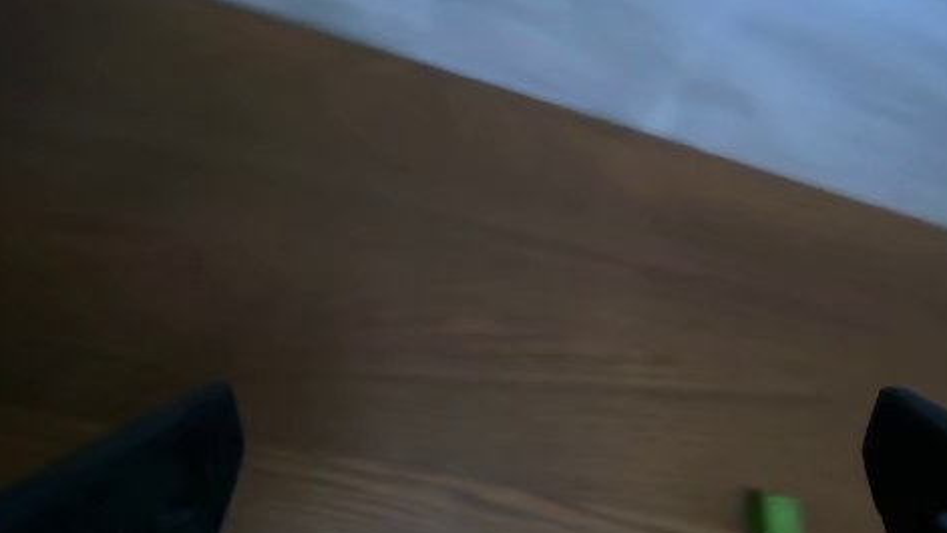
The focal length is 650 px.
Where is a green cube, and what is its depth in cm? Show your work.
Position in the image: (777, 513)
Edges: (744, 514), (803, 514)
Apparent size = 803 − 744 = 59 px
Physical size ≈ 4.2 cm
Distance = focal length × physical size / apparent size = 650 × 4.2 / 59 = 46.3 cm
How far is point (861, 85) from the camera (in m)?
0.652
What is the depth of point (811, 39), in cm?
61.6
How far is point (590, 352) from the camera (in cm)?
52.8
